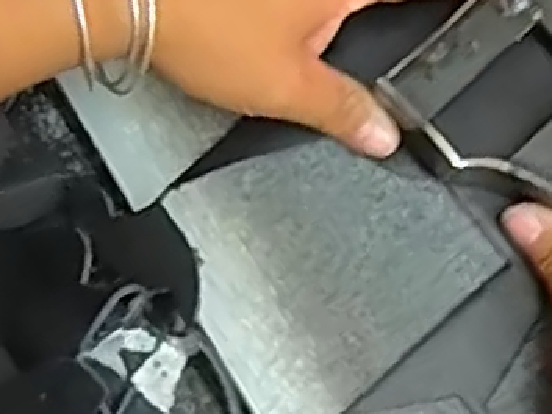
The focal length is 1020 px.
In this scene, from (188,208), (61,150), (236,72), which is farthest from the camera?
(61,150)

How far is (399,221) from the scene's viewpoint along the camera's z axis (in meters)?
0.405

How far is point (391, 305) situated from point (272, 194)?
63 mm

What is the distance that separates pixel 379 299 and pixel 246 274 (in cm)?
5.2

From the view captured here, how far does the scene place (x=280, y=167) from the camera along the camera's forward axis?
1.329 feet

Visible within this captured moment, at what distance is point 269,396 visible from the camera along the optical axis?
15.23 inches

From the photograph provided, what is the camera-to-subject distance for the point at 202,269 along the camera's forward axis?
39.4cm

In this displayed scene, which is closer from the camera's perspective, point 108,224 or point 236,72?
point 236,72

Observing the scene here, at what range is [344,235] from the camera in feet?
1.319

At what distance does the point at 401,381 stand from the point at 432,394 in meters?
0.013

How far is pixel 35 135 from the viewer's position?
446mm

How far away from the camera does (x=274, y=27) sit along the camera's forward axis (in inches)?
14.22

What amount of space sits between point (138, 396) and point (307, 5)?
170 millimetres

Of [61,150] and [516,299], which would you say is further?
[61,150]

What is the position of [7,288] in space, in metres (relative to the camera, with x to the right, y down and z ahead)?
(-0.109, 0.033, 0.425)

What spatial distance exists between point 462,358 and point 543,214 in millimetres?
63

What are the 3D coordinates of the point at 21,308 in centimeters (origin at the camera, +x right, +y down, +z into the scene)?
(-10.3, 4.1, 42.5)

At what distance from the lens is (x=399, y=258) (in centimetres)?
40.0

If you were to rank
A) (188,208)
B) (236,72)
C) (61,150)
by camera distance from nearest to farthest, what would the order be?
(236,72), (188,208), (61,150)

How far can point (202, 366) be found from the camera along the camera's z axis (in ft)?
1.386

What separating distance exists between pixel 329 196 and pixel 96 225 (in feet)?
0.302

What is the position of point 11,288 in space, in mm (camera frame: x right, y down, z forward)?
(-107, 33, 425)

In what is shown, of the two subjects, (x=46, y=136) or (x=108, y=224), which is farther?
(x=46, y=136)
